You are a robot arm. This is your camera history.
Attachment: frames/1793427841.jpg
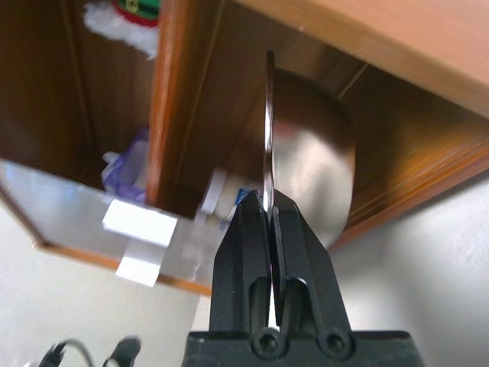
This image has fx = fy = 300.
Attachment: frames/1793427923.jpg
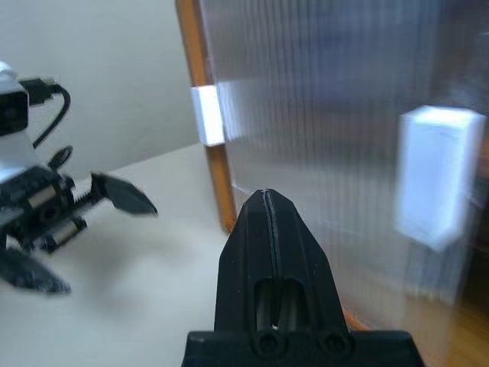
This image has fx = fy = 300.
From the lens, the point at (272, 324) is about 0.071 metres away.
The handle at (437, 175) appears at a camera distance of 0.129 metres.
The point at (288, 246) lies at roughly 0.074 metres from the camera.
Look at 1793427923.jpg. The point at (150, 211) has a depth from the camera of 0.257 metres.
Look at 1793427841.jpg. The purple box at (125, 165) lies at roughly 0.446 metres from the camera.
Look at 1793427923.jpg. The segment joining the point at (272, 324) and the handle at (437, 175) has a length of 0.104 metres.
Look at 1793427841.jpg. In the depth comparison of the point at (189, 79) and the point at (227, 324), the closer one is the point at (227, 324).
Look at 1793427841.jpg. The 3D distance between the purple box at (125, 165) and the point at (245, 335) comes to 0.427 metres.
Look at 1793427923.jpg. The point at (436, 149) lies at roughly 0.126 metres from the camera.
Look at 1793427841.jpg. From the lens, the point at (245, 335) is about 0.060 metres away.
